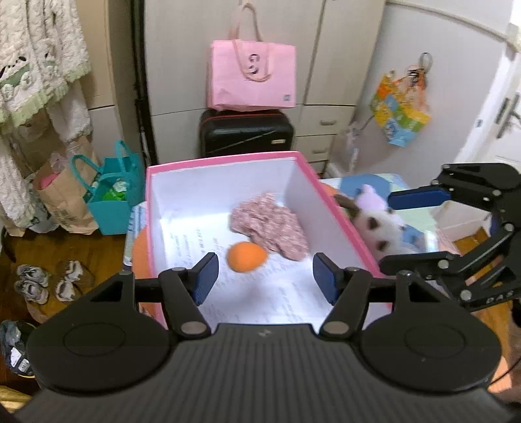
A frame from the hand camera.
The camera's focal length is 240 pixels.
(1) What distance separates the black suitcase near x=227, y=132 from the pink paper bag near x=250, y=75 in mm?
Solution: 232mm.
(2) how wide is the orange egg-shaped sponge near x=245, y=256, more than 120mm?
Solution: Nope.
(3) Which of the black suitcase and the orange egg-shaped sponge near x=245, y=256 is at the greater distance from the camera?
Solution: The black suitcase.
